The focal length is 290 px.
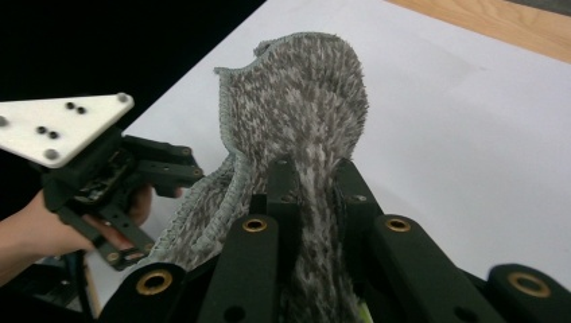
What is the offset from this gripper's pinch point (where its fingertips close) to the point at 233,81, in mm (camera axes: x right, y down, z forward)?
(-36, -48, 41)

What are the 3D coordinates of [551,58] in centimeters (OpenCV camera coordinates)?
(24.3, -9.4, 26.6)

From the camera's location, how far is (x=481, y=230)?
0.228m

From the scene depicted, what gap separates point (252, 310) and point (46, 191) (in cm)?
20.8

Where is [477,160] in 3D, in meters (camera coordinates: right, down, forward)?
(0.166, 0.000, 0.250)

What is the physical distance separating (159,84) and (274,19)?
0.273 m

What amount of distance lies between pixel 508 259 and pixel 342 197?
0.208 metres

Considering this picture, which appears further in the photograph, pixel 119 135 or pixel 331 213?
pixel 119 135

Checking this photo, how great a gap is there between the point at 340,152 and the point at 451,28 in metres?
0.301

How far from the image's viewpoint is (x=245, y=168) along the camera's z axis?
11.5 centimetres

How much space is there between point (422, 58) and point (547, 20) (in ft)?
0.426

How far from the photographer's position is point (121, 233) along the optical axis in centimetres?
20.1

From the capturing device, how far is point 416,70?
0.311 meters

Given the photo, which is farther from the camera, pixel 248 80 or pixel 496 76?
pixel 496 76

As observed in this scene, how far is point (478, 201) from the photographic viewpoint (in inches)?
9.33

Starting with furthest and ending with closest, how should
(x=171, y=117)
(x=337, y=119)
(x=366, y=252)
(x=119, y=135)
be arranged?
1. (x=171, y=117)
2. (x=119, y=135)
3. (x=337, y=119)
4. (x=366, y=252)

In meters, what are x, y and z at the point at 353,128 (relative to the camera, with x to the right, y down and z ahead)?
(0.029, -0.014, 0.123)

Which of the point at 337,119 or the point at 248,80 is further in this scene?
the point at 248,80

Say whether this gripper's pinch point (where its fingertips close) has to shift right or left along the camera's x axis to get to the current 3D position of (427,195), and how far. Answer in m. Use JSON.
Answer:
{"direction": "right", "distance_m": 0.115}

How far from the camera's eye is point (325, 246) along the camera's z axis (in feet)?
0.279

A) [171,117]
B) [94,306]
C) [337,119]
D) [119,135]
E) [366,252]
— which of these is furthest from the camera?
[171,117]

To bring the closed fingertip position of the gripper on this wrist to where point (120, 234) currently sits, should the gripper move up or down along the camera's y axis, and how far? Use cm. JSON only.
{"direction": "down", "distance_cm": 4.5}

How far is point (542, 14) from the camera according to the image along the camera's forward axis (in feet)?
1.019

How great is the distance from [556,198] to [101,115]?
0.323 m

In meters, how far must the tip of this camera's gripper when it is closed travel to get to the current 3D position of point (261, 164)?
0.019

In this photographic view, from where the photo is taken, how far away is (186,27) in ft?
1.762

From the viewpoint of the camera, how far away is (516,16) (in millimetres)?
319
